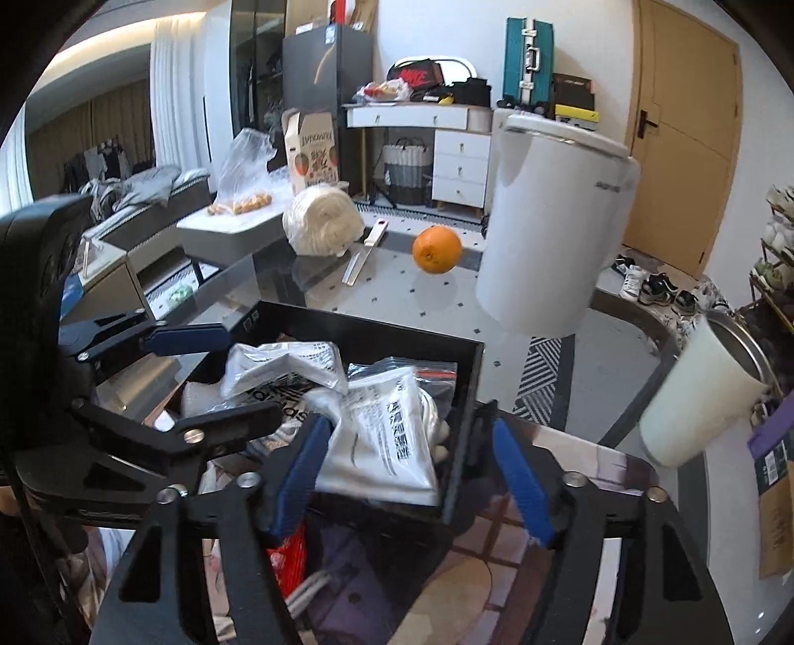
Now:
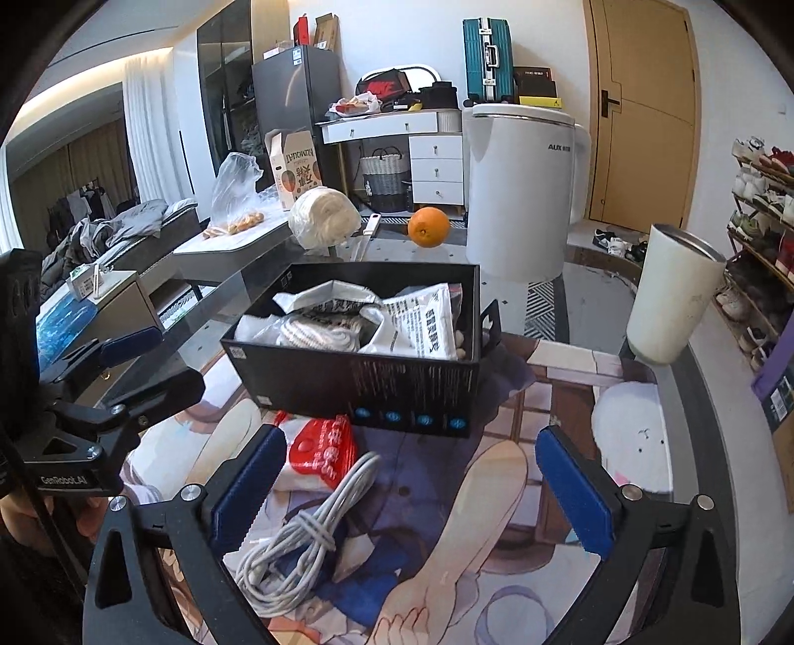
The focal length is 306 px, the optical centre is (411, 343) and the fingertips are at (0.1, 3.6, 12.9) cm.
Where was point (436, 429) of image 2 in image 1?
[399, 540]
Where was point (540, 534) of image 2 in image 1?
out of view
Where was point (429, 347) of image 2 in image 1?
[396, 452]
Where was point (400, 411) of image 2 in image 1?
[358, 523]
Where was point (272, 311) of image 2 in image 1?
[223, 375]
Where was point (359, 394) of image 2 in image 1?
[311, 504]
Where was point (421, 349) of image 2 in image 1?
[386, 455]
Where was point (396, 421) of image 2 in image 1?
[354, 526]
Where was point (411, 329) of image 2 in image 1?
[369, 428]
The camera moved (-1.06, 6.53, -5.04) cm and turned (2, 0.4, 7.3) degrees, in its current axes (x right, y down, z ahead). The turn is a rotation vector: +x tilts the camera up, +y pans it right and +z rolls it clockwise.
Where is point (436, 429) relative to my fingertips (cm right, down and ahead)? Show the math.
Same point in image 1: (399, 540)
Lens distortion: too large to triangulate
Estimated depth ~ 20.1 cm
Right of the camera ~ 1.7 cm
Down from the camera ~ 5.8 cm
From the fingertips = (right, down, depth) - fingertips = (1.7, 5.8, 20.1) - (0.1, 3.6, 12.9) = (1.6, 2.2, 7.2) cm
Between the fingers? no
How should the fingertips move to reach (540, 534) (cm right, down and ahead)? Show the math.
Same point in image 1: out of view, so can't triangulate
Estimated depth ~ 14.4 cm
Right of the camera ~ 7.7 cm
Down from the camera ~ 11.4 cm
From the fingertips = (right, down, depth) - fingertips = (7.7, 11.4, 14.4) - (0.1, 3.6, 12.9) = (7.6, 7.8, 1.5) cm
Between the fingers? no
